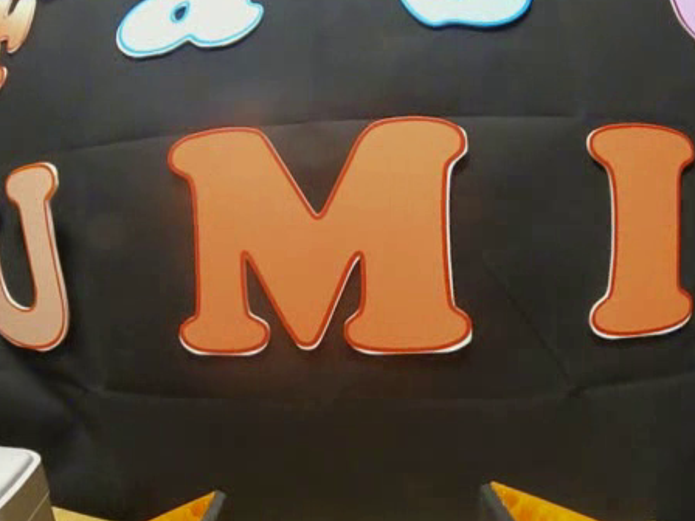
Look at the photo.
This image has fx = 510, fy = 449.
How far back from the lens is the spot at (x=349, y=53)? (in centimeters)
~54.5 centimeters.
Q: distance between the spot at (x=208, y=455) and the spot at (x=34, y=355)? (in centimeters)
~30.5 centimeters.
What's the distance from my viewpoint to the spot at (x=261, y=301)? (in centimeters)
~54.6 centimeters.
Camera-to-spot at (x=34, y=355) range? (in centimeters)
~60.6 centimeters.
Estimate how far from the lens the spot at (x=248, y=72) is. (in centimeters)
~56.4 centimeters.
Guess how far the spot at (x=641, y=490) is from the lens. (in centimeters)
~52.4 centimeters.
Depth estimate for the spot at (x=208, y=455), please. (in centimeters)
~58.4 centimeters.
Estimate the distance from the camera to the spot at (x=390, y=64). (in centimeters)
~53.6 centimeters.
